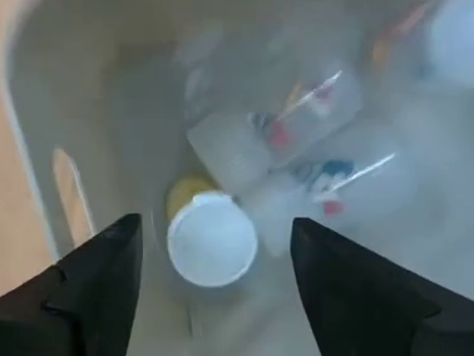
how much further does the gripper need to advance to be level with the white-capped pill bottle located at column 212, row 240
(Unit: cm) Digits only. 0.6
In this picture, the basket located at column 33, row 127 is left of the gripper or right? left
